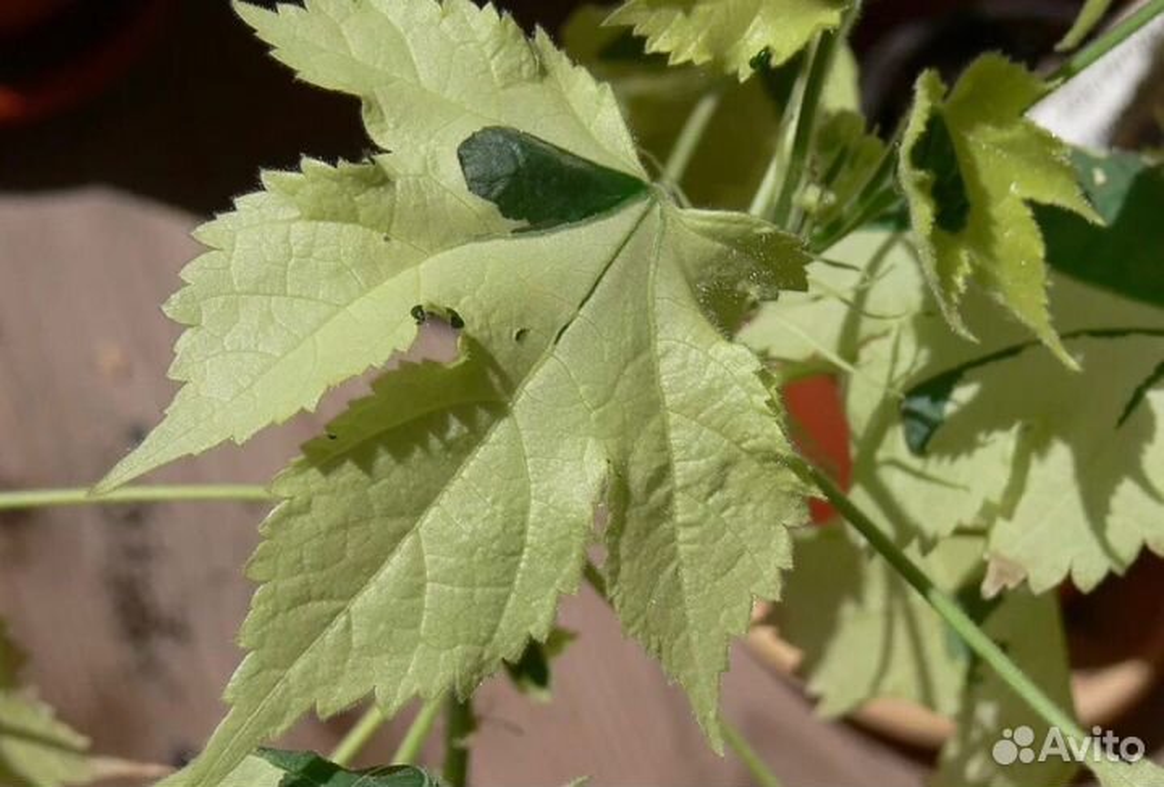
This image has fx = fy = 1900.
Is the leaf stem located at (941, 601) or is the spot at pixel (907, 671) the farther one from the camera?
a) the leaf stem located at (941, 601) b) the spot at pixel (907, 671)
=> b
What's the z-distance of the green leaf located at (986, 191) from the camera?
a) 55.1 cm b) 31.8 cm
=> b
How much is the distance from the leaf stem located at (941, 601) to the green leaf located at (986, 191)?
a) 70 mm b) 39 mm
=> a
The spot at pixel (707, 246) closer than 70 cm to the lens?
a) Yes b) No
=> a
